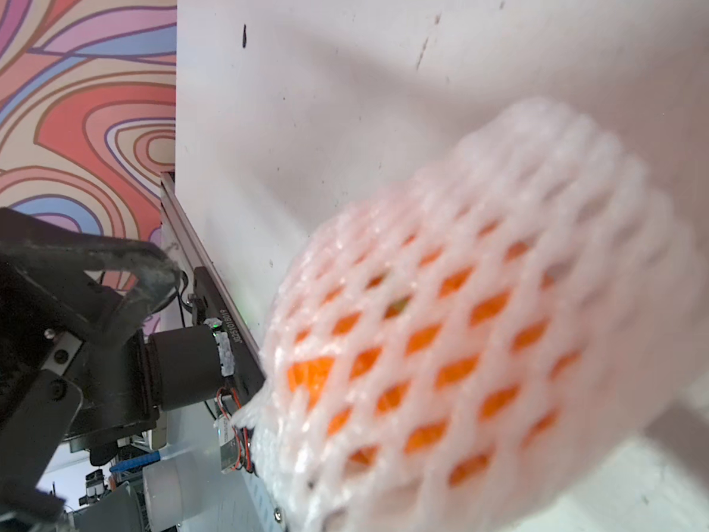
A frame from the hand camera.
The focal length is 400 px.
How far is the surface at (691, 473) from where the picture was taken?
9.7 centimeters
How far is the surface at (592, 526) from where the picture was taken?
11.6 centimeters
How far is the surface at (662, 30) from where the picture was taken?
9.2 centimeters
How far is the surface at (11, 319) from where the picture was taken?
15.1 centimeters
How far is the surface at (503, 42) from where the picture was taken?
12.1 centimeters
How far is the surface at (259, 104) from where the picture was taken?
26.6 centimeters
